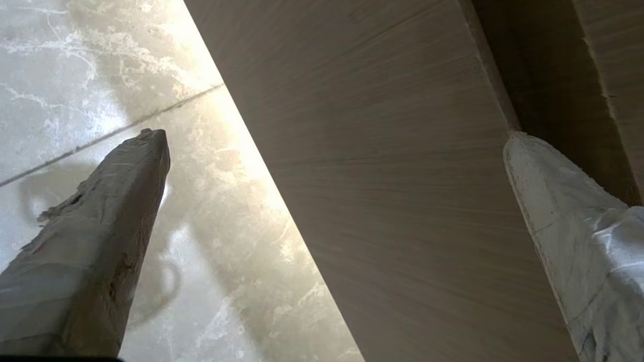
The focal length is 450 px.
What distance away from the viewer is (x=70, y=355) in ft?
0.212

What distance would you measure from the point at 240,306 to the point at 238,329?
3.0 centimetres

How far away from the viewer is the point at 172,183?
0.537 meters

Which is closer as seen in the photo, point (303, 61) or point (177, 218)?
point (303, 61)

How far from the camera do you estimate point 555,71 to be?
0.131m

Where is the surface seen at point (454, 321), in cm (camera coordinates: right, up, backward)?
(7.3, -7.8, -25.1)

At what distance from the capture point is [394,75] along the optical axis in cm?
18.7

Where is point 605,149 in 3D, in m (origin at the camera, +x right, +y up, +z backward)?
(0.082, 0.009, -0.131)

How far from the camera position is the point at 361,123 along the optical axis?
0.743 ft

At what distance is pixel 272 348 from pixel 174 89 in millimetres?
360

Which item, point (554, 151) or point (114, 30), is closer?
point (554, 151)

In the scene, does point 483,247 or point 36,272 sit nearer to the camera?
point 36,272

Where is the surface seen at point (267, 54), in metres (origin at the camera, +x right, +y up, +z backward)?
(-0.034, 0.080, -0.275)

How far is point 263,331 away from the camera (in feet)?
1.928

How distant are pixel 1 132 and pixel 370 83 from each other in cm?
45.1

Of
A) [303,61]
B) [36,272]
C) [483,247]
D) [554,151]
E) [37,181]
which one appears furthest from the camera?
[37,181]

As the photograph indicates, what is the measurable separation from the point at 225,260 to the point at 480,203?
435mm

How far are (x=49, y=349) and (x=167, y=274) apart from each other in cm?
50.6

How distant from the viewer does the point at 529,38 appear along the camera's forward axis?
0.134 meters

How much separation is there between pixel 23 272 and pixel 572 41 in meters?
0.138

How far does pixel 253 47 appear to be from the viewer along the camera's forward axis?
11.29 inches

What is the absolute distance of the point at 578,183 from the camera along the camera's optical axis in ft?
0.320

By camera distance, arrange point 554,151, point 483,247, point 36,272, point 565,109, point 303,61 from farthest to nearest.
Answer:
point 303,61
point 483,247
point 565,109
point 554,151
point 36,272
